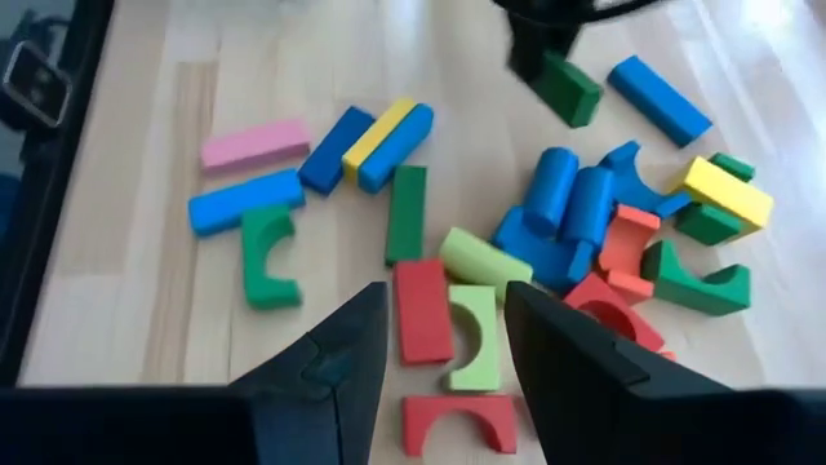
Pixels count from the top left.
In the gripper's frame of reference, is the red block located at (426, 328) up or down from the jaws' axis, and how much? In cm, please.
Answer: down by 8 centimeters
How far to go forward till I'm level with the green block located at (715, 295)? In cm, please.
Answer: around 14 centimeters
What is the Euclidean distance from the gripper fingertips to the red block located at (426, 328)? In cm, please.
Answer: around 14 centimeters
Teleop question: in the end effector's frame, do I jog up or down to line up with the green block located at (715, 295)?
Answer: down
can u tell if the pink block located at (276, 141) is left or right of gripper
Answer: left
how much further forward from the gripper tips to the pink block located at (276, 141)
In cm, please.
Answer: around 22 centimeters
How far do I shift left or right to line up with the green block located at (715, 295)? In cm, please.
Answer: right by 19 centimeters
